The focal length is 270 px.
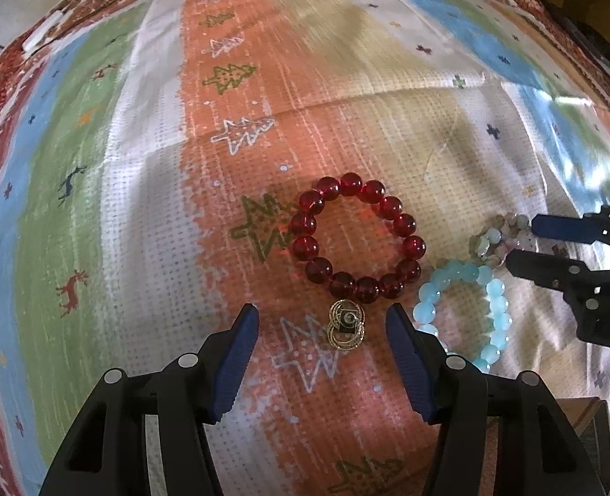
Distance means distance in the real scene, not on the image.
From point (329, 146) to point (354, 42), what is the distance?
0.456 feet

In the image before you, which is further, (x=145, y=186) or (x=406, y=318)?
(x=145, y=186)

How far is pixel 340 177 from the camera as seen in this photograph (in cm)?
15.7

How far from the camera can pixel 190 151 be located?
160 mm

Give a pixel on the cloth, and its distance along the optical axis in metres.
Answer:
(118, 172), 0.153 metres

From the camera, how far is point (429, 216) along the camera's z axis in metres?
0.150

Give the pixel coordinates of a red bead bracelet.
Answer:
(408, 222)

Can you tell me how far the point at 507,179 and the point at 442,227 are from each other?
0.082 m

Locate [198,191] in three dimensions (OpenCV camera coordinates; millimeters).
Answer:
(-64, -33, 151)

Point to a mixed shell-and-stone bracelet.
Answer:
(491, 239)

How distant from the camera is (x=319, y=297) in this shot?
135 mm

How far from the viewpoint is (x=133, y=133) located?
16.4cm

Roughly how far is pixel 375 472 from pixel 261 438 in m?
0.064

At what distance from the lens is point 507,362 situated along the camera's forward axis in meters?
0.121

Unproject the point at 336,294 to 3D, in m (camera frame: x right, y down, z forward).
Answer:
(0.015, 0.023, 0.133)

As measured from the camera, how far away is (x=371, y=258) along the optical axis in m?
0.142

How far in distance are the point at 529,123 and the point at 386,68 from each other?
160mm

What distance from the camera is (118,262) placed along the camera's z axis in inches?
5.29

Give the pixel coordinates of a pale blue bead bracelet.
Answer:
(496, 300)

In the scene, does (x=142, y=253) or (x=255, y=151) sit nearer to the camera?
(x=142, y=253)
